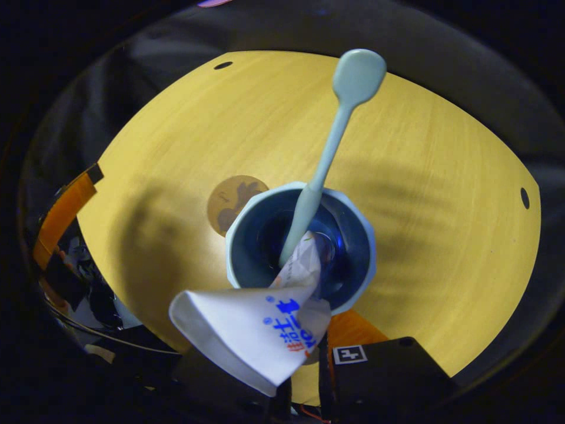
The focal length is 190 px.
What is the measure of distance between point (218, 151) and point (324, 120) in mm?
162

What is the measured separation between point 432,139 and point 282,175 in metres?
0.249

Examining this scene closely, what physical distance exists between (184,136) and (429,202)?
398 millimetres

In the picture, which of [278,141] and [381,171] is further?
[278,141]

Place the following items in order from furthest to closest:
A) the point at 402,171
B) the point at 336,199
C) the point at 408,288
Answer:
1. the point at 402,171
2. the point at 408,288
3. the point at 336,199

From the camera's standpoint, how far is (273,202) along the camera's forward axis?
0.332 ft

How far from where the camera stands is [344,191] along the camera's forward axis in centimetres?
21.4

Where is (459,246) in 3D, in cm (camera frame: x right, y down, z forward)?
(23.7, 5.1, 16.6)

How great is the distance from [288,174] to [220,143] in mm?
123

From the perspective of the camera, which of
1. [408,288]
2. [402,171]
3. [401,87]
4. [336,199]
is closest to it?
[336,199]

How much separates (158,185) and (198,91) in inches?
10.42

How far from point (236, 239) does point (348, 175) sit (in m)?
0.175

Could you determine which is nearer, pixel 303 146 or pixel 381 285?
pixel 381 285

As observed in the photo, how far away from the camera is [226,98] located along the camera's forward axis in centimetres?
28.8

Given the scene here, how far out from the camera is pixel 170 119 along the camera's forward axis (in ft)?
0.989

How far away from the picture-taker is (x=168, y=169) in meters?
0.264

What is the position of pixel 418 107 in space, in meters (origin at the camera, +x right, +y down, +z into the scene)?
(0.241, -0.224, 0.226)

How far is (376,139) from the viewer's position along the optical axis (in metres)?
0.223

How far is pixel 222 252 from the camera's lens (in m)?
0.220

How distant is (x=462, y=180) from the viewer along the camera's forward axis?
0.608 ft

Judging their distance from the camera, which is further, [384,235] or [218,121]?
[218,121]

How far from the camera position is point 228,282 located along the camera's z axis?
0.209 m

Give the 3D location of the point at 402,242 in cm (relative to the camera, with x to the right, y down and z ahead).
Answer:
(14.0, 4.0, 18.7)
